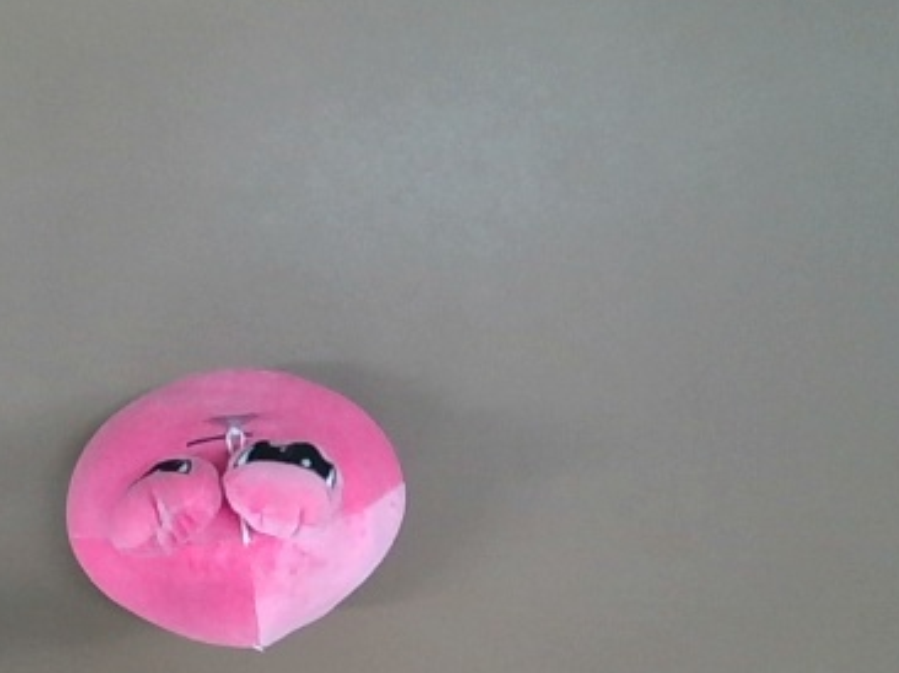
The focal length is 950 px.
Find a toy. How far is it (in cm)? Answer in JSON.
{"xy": [237, 497], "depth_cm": 44.2}
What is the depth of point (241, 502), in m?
0.44
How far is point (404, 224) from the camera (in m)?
0.58
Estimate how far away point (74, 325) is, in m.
0.59
